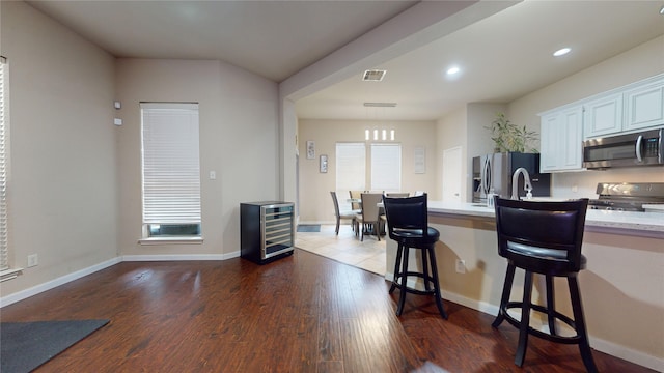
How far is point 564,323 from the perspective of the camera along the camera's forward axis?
1643 millimetres

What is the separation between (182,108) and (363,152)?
4.39m

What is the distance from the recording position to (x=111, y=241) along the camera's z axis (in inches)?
124

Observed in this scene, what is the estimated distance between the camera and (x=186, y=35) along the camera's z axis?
275cm

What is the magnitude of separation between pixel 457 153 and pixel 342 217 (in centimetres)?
325

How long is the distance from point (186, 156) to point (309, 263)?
2.41 m

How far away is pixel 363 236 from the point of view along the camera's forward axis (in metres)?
4.75

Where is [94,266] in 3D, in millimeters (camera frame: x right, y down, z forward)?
(-3036, 1030, 2922)

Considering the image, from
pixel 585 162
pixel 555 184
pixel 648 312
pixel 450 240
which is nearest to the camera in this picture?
pixel 648 312

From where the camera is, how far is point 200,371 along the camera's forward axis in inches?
54.6

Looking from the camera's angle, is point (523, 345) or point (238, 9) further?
point (238, 9)

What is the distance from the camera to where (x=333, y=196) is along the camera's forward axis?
4.97m

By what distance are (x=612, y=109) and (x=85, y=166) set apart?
656 cm

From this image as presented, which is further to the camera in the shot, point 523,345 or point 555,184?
point 555,184

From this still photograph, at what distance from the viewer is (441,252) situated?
2260 mm

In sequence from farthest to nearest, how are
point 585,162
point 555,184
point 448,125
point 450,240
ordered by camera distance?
point 448,125 → point 555,184 → point 585,162 → point 450,240

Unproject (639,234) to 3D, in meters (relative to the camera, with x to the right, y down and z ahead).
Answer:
(1.87, 0.29, 1.38)

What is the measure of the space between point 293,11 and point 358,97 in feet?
8.57

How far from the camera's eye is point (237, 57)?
10.7ft

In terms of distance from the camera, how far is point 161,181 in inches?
133

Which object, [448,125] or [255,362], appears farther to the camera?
[448,125]

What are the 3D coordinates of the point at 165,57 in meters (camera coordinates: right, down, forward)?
(-2.36, -1.83, 3.24)

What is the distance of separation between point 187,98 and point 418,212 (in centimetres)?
349
